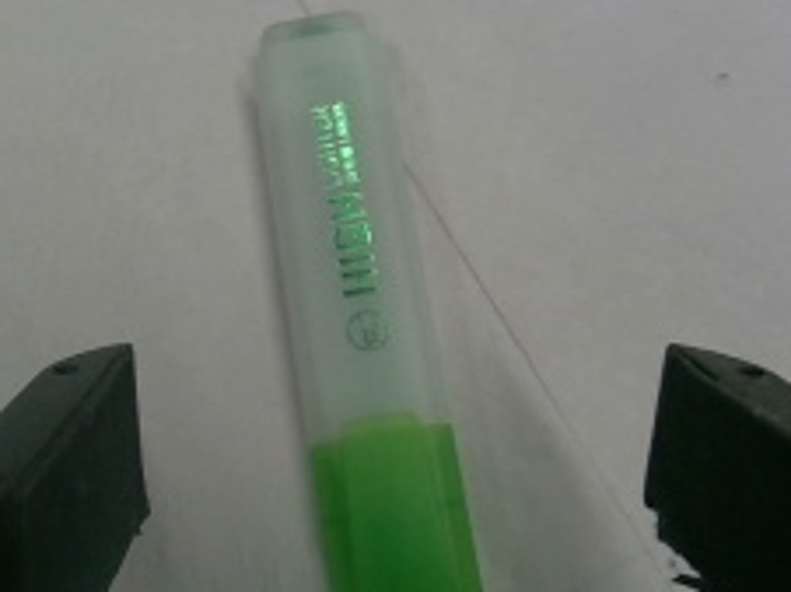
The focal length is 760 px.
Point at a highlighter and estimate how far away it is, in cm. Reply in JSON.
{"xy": [372, 401], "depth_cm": 12.2}
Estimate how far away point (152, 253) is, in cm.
14.7
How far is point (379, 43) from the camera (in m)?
0.15
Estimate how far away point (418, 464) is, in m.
0.12
